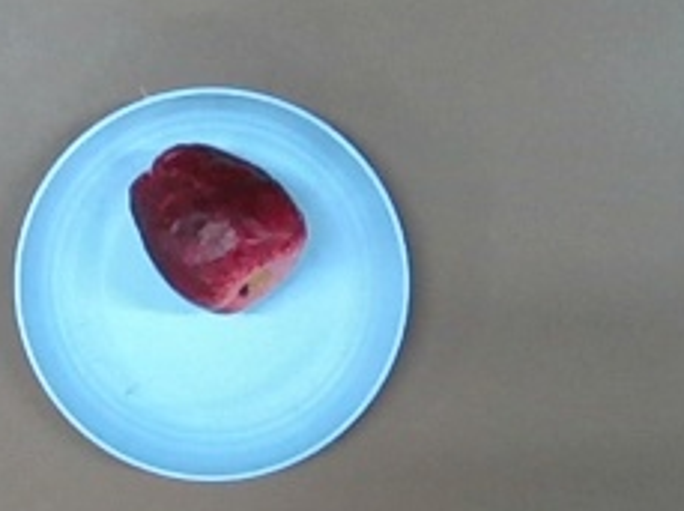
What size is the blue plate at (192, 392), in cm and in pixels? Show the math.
Actual size ≈ 19.9 cm
Edges: (212, 88), (212, 479)
Size in pixels = 479 − 88 = 391 px
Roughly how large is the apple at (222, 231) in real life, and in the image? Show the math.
Actual size ≈ 8.2 cm
Edges: (153, 162), (276, 285)
Size in pixels = √((276 − 153)² + (285 − 162)²) = 174 px
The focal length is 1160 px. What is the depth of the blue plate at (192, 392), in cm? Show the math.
Distance = focal length × actual size / size in pixels = 1160 × 19.9 / 391 = 59.0 cm
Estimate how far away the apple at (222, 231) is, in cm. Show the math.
Distance = focal length × actual size / size in pixels = 1160 × 8.2 / 174 = 54.7 cm
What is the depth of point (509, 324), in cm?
60.2
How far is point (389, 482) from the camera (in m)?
0.621
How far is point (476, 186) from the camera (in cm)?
59.1
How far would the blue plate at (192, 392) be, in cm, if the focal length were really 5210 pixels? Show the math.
Distance = focal length × actual size / size in pixels = 5210 × 19.9 / 391 = 265.2 cm
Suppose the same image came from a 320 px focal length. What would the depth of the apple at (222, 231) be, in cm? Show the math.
Distance = focal length × actual size / size in pixels = 320 × 8.2 / 174 = 15.1 cm
